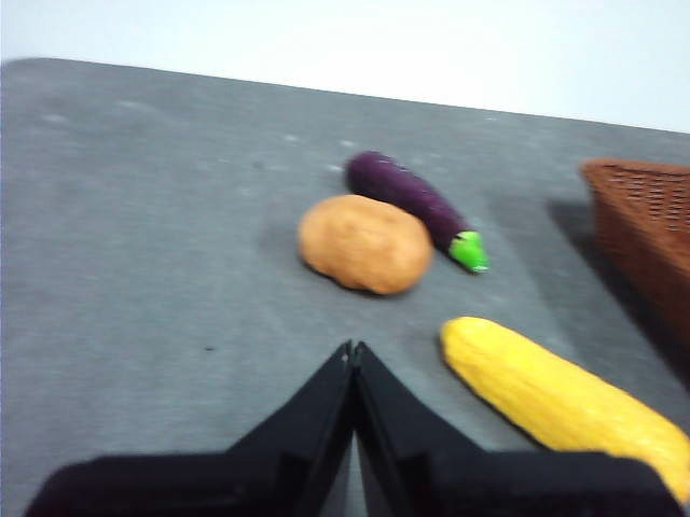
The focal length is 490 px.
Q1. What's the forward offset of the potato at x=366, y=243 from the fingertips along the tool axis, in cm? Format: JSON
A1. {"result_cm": 17.3}

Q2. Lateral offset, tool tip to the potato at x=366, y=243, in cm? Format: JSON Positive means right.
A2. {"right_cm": 0.8}

